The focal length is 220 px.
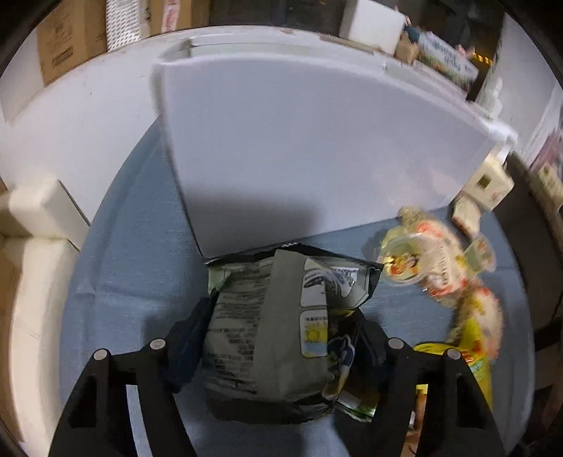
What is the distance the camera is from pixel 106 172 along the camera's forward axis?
0.363 meters

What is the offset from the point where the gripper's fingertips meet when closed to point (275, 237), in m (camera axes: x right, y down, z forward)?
(-0.001, -0.039, 0.017)

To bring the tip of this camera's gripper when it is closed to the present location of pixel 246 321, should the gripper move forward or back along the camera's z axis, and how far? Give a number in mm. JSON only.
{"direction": "back", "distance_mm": 47}

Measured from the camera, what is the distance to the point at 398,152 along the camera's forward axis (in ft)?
0.347

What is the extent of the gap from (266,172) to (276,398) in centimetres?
9.3

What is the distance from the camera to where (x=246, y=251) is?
0.148 metres

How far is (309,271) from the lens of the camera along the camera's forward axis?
0.090m

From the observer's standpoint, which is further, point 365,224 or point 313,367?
point 365,224

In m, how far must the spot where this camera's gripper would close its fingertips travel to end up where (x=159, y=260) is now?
0.084

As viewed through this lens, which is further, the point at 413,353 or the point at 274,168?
the point at 274,168

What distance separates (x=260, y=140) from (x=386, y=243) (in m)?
0.113

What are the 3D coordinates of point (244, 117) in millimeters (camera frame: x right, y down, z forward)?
(-12, -44, 66)

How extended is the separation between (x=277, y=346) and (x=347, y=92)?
10.1cm

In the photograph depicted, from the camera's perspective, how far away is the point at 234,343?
78 millimetres

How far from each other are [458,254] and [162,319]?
24.8 cm

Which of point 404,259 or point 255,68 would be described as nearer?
point 255,68

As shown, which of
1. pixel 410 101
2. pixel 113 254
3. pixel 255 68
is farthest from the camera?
pixel 113 254

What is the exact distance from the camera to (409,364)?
60mm

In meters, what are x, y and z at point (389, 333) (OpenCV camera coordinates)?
(0.078, 0.062, 0.126)

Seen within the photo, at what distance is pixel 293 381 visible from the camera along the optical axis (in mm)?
66

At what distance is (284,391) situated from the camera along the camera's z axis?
0.065 m

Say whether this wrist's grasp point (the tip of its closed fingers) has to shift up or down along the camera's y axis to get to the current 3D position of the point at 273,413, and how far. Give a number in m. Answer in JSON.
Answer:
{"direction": "down", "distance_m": 0.031}

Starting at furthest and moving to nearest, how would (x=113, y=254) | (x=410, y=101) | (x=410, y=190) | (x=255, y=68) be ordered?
1. (x=410, y=190)
2. (x=113, y=254)
3. (x=410, y=101)
4. (x=255, y=68)

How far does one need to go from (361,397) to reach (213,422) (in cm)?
8.1

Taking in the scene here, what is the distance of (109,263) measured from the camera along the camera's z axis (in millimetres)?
125

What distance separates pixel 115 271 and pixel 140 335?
5.2 cm

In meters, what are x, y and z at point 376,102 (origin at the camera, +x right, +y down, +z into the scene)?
(0.043, -0.062, 0.072)
